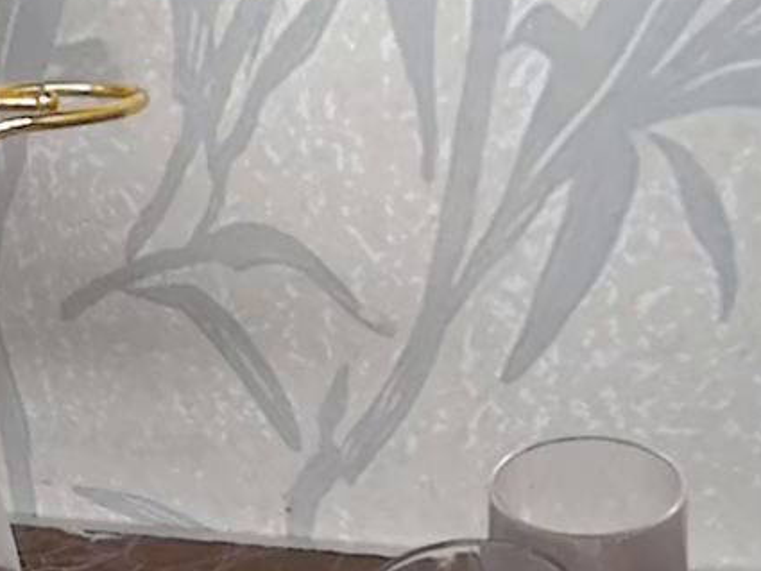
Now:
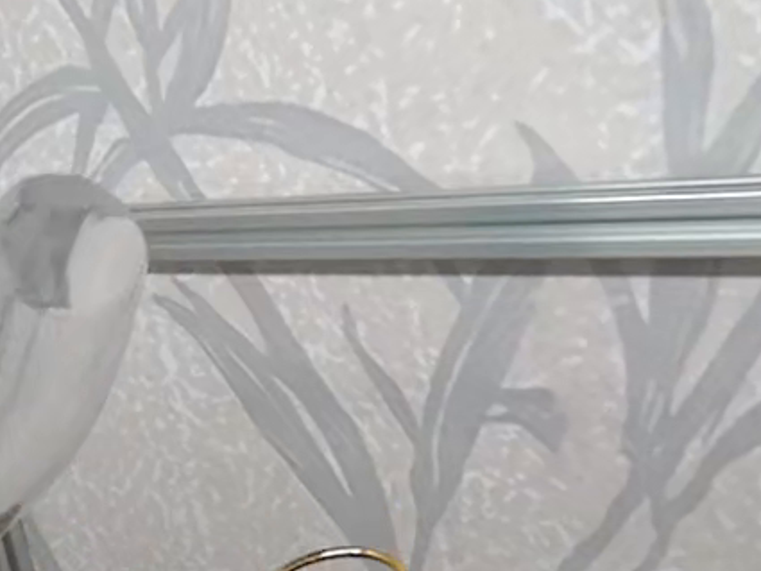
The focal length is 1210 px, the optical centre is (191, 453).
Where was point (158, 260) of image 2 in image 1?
out of view
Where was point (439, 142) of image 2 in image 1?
out of view
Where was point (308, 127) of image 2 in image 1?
out of view
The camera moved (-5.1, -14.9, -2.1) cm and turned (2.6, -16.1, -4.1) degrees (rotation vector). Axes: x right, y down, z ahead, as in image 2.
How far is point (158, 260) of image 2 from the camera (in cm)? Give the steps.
Match in image 1: out of view, so can't triangulate
Depth ~ 84.1 cm
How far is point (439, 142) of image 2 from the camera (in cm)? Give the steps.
Match in image 1: out of view, so can't triangulate
Depth ~ 67.8 cm
